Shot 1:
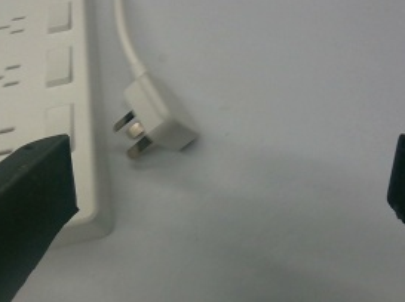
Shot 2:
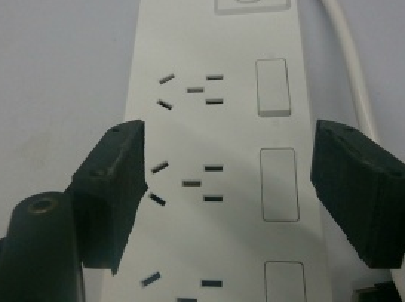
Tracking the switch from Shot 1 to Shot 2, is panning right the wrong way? no
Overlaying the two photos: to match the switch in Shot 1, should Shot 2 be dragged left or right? left
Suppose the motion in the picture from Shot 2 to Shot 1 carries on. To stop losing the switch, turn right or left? left
